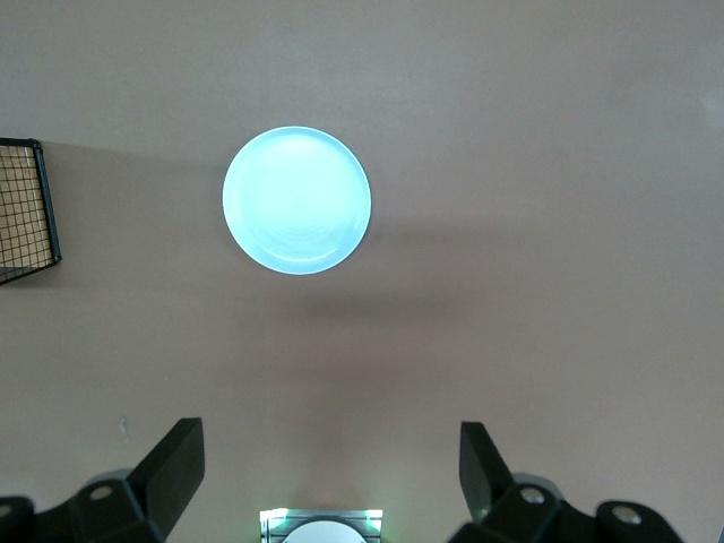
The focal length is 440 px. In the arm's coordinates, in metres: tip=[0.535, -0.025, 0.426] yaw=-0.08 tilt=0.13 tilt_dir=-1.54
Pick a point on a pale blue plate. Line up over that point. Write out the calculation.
Pale blue plate: pixel (296, 200)
Spot straight below the gripper: (348, 241)
Gap right in the image ~ -0.064 m
Gap up in the image ~ 0.053 m
Image right, in the arm's axes = (cos(yaw), sin(yaw)) = (cos(-0.08), sin(-0.08)) = (0.997, -0.080)
Image up, in the arm's axes = (-sin(yaw), cos(yaw)) = (0.080, 0.997)
Move = gap right * image right + gap up * image up = -0.064 * (0.997, -0.080) + 0.053 * (0.080, 0.997) = (-0.060, 0.058) m
New position = tip + move = (0.535, -0.025) + (-0.060, 0.058) = (0.475, 0.033) m
Distance to move = sqrt((-0.060)**2 + 0.058**2) = 0.083 m
Lined up before the move (within 0.02 m)? 0.083 >= 0.02, so no
